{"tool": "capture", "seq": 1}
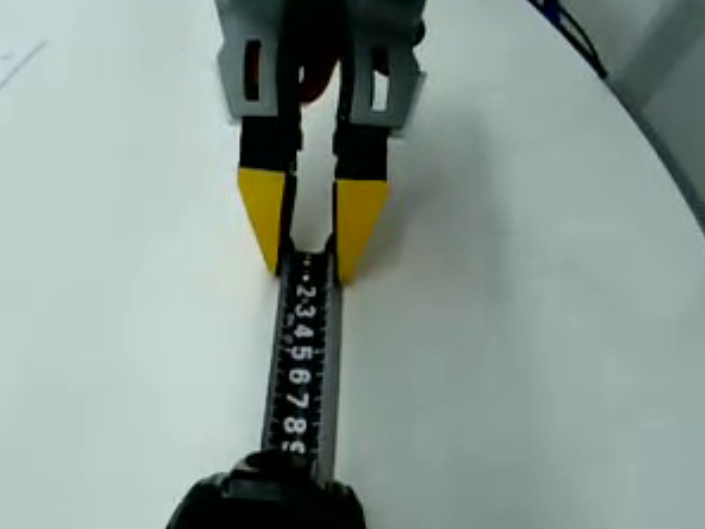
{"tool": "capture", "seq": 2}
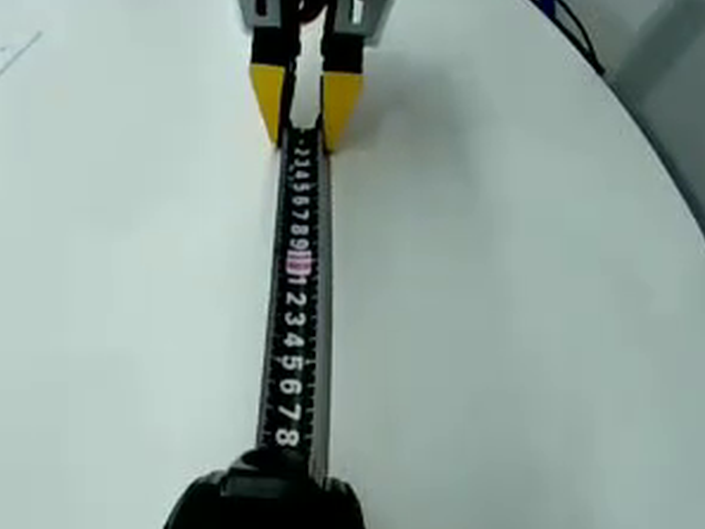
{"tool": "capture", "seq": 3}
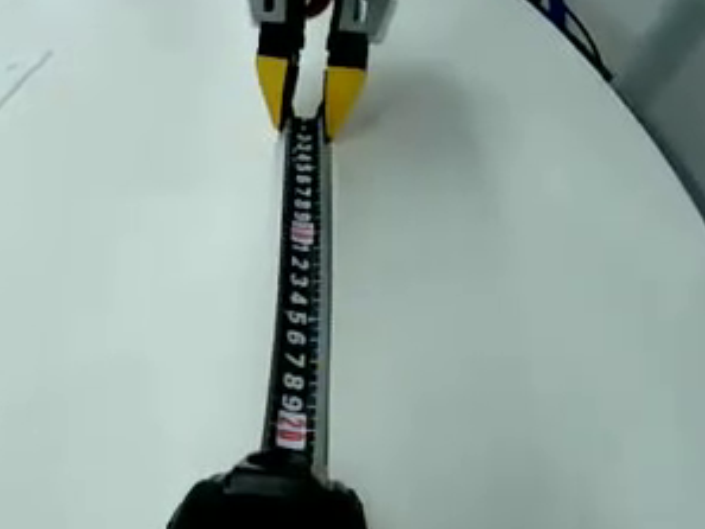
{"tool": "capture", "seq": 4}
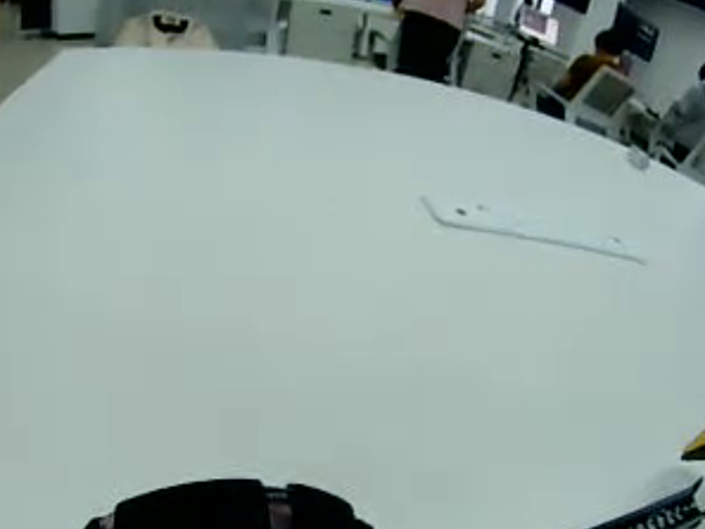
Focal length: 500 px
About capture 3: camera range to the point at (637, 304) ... 10in
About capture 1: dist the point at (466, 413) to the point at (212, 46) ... 15in
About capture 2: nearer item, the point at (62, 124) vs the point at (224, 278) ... the point at (224, 278)
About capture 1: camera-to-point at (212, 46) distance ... 16in
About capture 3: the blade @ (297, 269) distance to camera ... 9in
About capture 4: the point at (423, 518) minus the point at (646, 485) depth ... -2in
